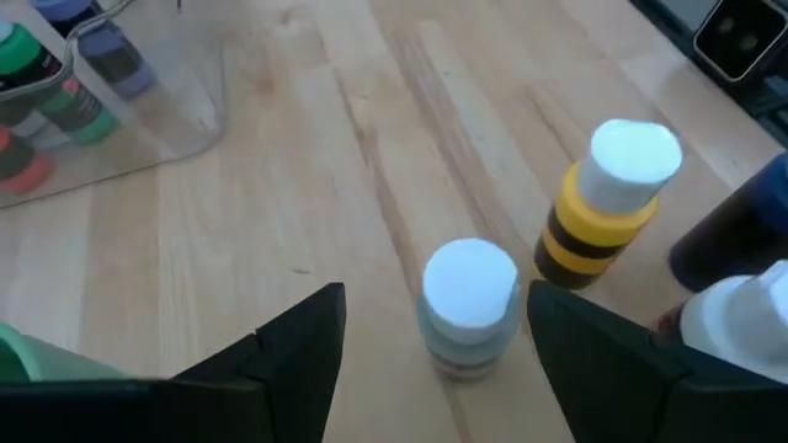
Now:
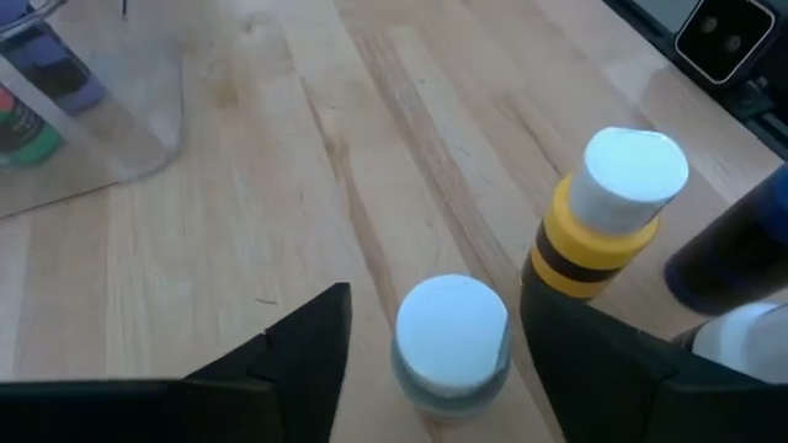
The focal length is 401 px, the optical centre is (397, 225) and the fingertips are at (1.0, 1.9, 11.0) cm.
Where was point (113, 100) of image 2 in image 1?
[161, 86]
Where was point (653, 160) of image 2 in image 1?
[651, 148]
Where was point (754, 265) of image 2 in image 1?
[746, 248]
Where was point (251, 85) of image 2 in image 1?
[287, 73]
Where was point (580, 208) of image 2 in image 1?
[587, 190]
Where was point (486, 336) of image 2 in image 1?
[497, 289]
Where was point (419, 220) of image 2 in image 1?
[441, 204]
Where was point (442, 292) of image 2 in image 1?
[461, 252]
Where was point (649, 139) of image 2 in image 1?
[648, 130]
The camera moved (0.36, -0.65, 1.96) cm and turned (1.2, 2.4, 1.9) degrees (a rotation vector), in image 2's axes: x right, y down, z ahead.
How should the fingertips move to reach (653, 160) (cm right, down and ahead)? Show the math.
Match in image 1: (651, 148)
Lens distortion: small
Corrected for the turn = (651, 148) rotated by (-1.2, -2.4, -1.9) degrees = (625, 151)
Disparity in x = 625 − 653 = -28 px
Pixels from centre = 625 − 397 = 228 px
Depth = (focal length × move right − pixels from centre × move ahead) / disparity = (401 × 0.36 − 228 × 1.96) / (-28) = (144.36 − 446.88) / (-28) = -302.52 / (-28) = 10.8 cm
Right of the camera = (x − centre x) × depth / focal length = (653 − 397) × 10.8 / 401 = 6.9 cm
Down from the camera = (y − centre y) × depth / focal length = (160 − 225) × 10.8 / 401 = -1.8 cm
Offset = (right, down, depth) − fingertips = (6.9, -1.8, 10.8) − (1.0, 1.9, 11.0) = (5.9, -3.7, -0.2) cm
Is that point where the fingertips would close? no
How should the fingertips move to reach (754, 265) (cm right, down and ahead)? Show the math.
Match in image 1: (746, 248)
Lens distortion: small
Corrected for the turn = (746, 248) rotated by (-1.2, -2.4, -1.9) degrees = (719, 245)
Disparity in x = 719 − 754 = -35 px
Pixels from centre = 719 − 397 = 322 px
Depth = (focal length × move right − pixels from centre × move ahead) / disparity = (401 × 0.36 − 322 × 1.96) / (-35) = (144.36 − 631.12) / (-35) = -486.76 / (-35) = 13.9 cm
Right of the camera ≈ 12.6 cm
Down from the camera ≈ 1.4 cm
Offset = (right, down, depth) − fingertips = (12.6, 1.4, 13.9) − (1.0, 1.9, 11.0) = (11.6, -0.5, 2.9) cm
Is that point where the fingertips would close? no
